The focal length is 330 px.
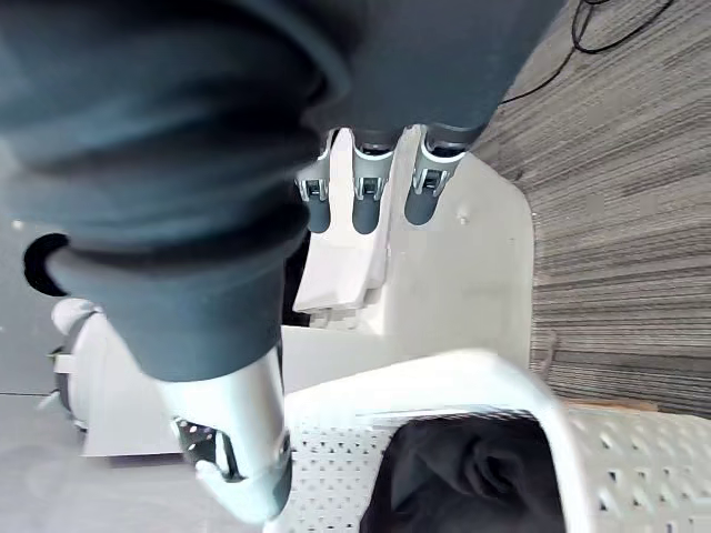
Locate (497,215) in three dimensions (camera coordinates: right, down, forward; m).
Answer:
(0.315, -0.134, 0.708)

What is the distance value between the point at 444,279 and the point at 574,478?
0.50 m

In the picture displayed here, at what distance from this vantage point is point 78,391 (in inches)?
14.86

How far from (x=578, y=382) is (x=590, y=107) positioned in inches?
19.77

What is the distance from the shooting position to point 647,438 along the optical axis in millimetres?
148

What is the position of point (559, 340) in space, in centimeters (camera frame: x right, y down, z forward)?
(39.0, 11.3, 61.8)

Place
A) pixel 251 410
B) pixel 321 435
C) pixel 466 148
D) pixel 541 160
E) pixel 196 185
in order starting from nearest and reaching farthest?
pixel 196 185 < pixel 251 410 < pixel 466 148 < pixel 321 435 < pixel 541 160

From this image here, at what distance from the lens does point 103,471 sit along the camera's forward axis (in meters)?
0.38

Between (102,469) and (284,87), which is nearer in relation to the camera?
(284,87)

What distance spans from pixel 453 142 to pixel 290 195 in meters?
0.06

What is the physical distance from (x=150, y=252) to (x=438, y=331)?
577mm

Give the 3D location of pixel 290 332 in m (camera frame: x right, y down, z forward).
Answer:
(-0.082, 0.076, 0.476)

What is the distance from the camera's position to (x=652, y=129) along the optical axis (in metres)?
0.52

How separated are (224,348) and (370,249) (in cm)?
48.2

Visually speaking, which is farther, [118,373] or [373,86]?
[118,373]

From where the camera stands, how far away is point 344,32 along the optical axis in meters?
0.05

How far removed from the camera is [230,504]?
0.256 ft

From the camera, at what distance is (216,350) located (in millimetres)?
61

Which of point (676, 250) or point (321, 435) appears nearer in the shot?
point (321, 435)

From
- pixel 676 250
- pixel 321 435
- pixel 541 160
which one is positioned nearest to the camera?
pixel 321 435

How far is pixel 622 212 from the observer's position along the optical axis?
550 millimetres

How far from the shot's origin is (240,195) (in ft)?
0.17

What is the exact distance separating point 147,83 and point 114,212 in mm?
18
